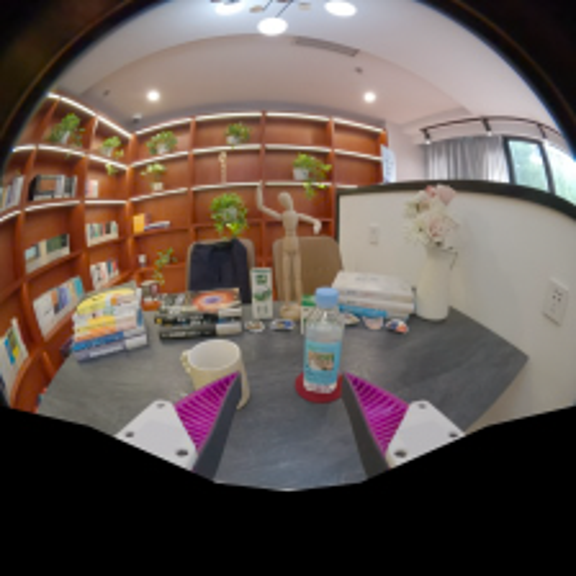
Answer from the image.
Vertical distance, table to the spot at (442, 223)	27 cm.
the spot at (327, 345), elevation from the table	10 cm.
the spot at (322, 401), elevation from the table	0 cm.
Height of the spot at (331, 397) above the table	0 cm.
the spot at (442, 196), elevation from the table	35 cm.
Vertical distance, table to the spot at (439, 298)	7 cm.
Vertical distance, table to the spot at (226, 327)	2 cm.
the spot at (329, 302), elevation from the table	16 cm.
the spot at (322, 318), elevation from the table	14 cm.
